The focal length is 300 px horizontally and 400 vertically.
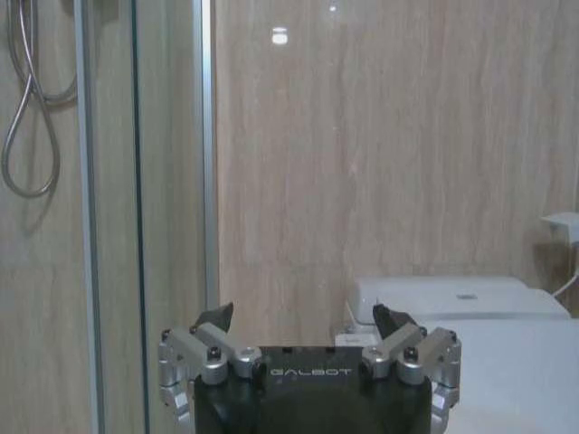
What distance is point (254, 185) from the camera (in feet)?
2.682

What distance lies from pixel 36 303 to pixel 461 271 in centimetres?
119.9

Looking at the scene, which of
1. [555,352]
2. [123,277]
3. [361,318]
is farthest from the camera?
[123,277]

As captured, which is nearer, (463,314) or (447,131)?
(463,314)

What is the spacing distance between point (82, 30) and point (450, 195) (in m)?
0.870

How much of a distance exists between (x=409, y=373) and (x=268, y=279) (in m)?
0.705

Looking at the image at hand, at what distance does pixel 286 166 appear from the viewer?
2.690ft

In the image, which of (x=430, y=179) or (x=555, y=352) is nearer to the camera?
(x=555, y=352)

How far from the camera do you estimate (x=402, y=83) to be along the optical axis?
826mm

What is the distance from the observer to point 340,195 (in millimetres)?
825

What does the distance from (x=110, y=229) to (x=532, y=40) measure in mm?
1230

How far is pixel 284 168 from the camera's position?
0.820 metres

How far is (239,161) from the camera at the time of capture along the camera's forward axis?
81.6 cm

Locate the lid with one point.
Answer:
(506, 363)

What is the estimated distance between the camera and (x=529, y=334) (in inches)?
19.26

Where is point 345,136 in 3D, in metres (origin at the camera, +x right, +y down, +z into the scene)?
(0.155, -0.178, 0.825)

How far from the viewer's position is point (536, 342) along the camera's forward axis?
488mm

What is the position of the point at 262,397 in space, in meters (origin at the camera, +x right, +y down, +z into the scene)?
(-0.011, 0.052, 0.115)
